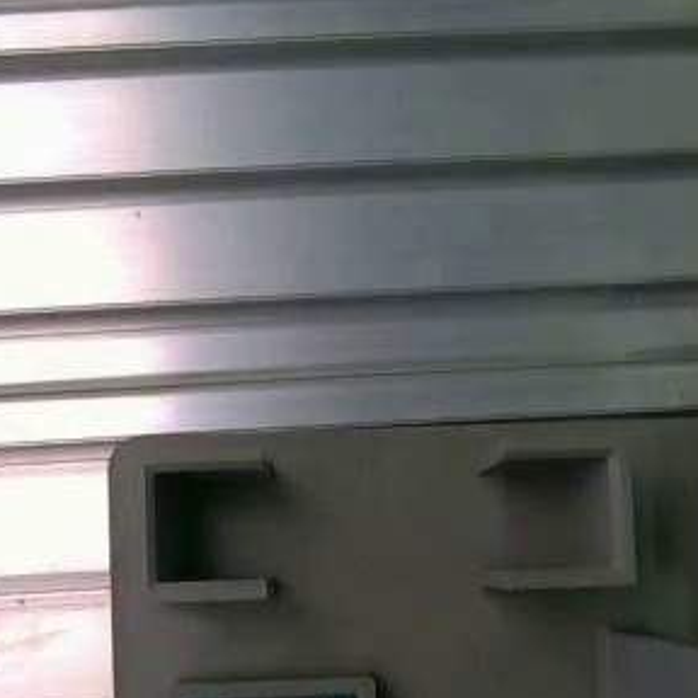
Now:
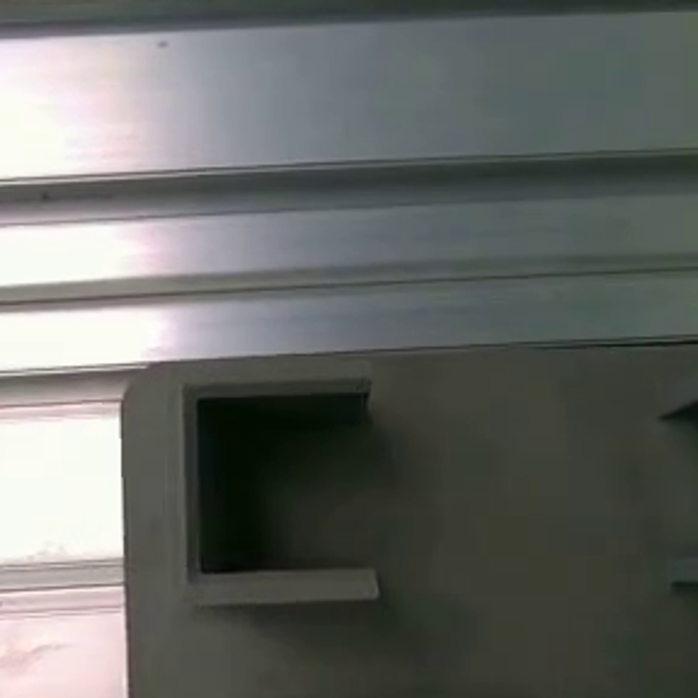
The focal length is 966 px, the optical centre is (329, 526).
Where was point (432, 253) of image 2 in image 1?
[323, 358]
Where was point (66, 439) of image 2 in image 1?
[68, 488]
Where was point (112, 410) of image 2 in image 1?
[101, 468]
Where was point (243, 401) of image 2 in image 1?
[183, 472]
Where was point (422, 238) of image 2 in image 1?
[316, 348]
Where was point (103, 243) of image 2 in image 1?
[95, 353]
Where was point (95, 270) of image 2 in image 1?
[90, 371]
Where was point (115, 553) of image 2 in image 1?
[103, 567]
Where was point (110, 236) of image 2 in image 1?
[100, 348]
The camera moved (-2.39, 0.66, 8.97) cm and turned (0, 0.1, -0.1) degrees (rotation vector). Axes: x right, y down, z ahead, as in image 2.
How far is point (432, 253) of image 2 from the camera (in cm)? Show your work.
Same point in image 1: (323, 358)
Lens distortion: small
With the camera's turn undone = (323, 358) rotated by (0, -0.1, 0.1) degrees = (322, 358)
Shift in x = 322 - 432 = -110 px
Pixels from centre = 322 - 329 = -7 px
Depth = (focal length × move right - pixels from centre × move ahead) / shift = (966 × (-2.39) - (-7) × 8.97) / (-110) = (-2308.74 - (-62.79)) / (-110) = -2245.95 / (-110) = 20.4 cm
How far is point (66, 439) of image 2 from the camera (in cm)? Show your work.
Same point in image 1: (68, 488)
Lens distortion: small
With the camera's turn undone = (68, 488) rotated by (0, -0.1, 0.1) degrees = (66, 488)
Shift in y = 488 - 439 = 49 px
Pixels from centre = 488 - 526 = -38 px
Depth = (focal length × move down - pixels from centre × move ahead) / shift = (966 × 0.66 - (-38) × 8.97) / 49 = (637.56 - (-340.86)) / 49 = 978.42 / 49 = 20.0 cm
